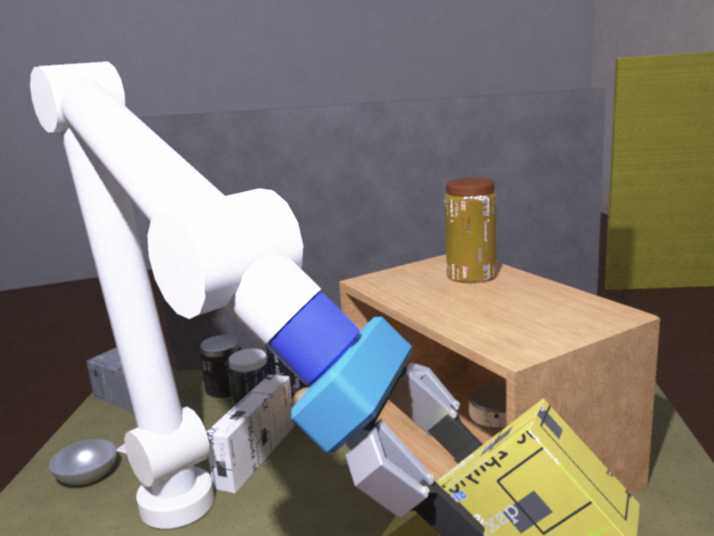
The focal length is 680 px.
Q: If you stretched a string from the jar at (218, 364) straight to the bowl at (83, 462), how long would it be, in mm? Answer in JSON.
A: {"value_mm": 273}
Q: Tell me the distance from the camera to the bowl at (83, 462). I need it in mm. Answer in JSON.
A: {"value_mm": 1069}
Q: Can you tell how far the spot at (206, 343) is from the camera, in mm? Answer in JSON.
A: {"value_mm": 1254}
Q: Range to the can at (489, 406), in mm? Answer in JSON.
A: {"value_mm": 1066}
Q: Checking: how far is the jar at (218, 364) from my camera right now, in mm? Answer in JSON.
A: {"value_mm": 1227}
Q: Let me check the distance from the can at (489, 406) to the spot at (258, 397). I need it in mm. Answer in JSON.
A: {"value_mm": 359}
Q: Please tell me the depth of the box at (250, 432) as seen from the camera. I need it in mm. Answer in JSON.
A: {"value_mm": 1008}
